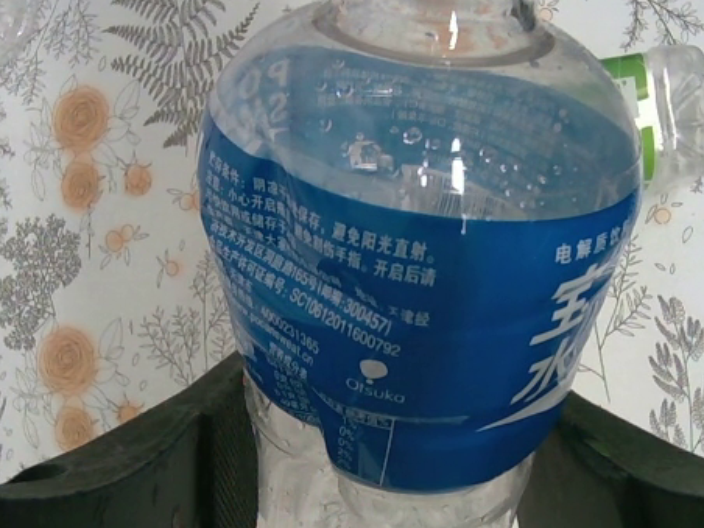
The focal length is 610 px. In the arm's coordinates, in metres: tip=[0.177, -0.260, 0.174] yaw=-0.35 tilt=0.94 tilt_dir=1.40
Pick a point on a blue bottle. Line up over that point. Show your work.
Blue bottle: pixel (419, 268)
Spot straight below the gripper: (385, 359)
Error right in the image ≈ 0.024 m
Error up in the image ≈ 0.016 m
Image right, in the arm's axes = (cos(yaw), sin(yaw)) = (cos(-0.35), sin(-0.35)) = (0.939, -0.343)
Image up, in the arm's axes = (-sin(yaw), cos(yaw)) = (0.343, 0.939)
Move = error right × image right + error up × image up = 0.024 × (0.939, -0.343) + 0.016 × (0.343, 0.939) = (0.028, 0.007) m
Target = tip + move = (0.177, -0.260) + (0.028, 0.007) = (0.205, -0.253) m
Length of the move = √(0.028² + 0.007²) = 0.029 m
Already lined up (within 0.02 m)? 0.029 ≥ 0.02, so no
